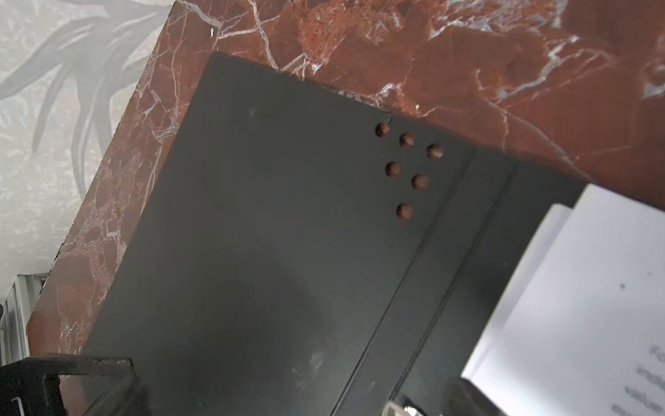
Q: From the camera's point of view, how much farther is the spot at pixel 42,401 than the spot at pixel 556,175? Tell me briefly.
A: Close to 64 millimetres.
Q: how far between the spot at pixel 483,370 and the spot at pixel 556,175
Tell me briefly.
A: approx 74 millimetres
Q: distance camera the spot at pixel 657,76
Tell me briefly.
A: Roughly 137 millimetres from the viewpoint.
Q: What's the z-distance of the spot at pixel 483,370 from the camera? Tell me briefly.
A: 140 millimetres or so.
